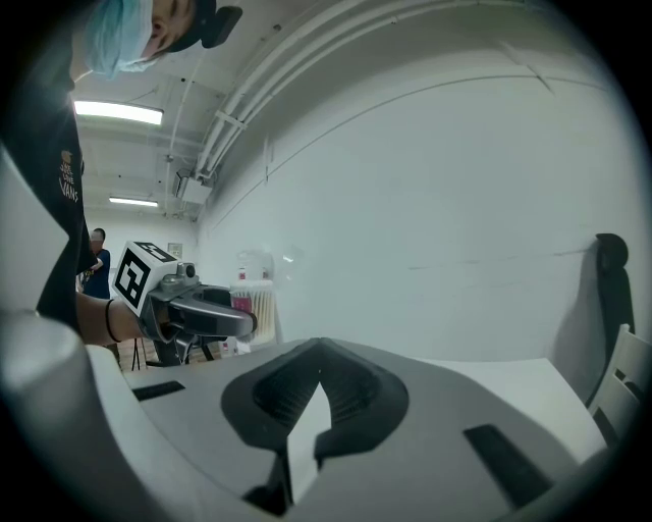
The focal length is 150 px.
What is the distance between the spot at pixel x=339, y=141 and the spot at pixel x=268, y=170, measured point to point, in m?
0.90
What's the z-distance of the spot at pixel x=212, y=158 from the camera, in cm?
165
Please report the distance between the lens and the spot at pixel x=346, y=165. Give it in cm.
89
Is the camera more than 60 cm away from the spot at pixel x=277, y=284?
yes
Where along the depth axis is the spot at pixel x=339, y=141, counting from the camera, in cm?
93
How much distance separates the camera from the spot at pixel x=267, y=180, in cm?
147
